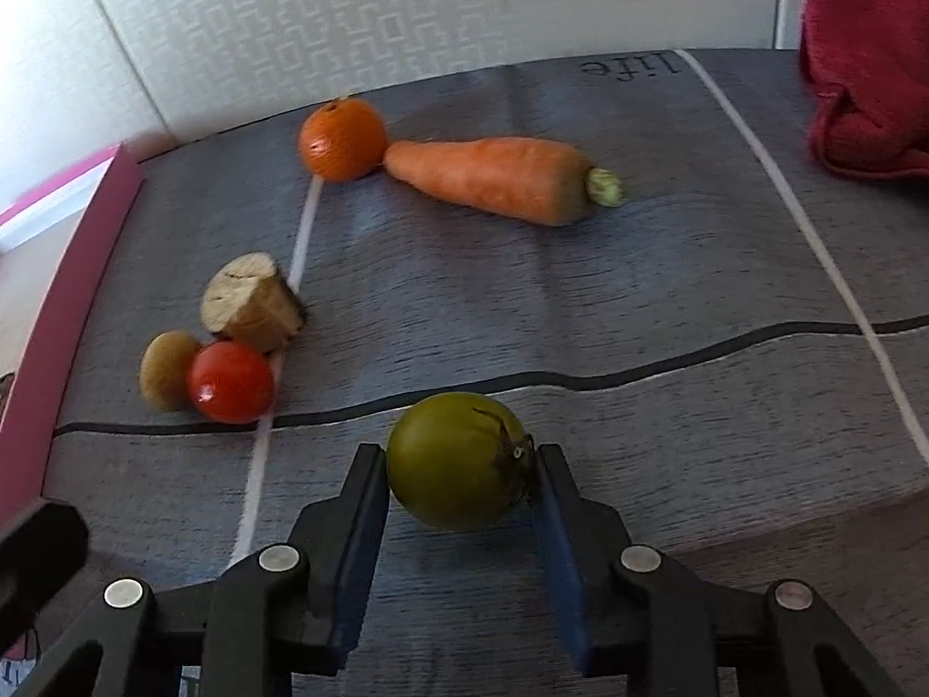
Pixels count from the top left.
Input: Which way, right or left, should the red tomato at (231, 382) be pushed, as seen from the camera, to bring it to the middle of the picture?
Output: Right
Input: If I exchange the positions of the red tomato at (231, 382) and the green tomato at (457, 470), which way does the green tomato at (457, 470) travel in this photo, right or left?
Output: Left
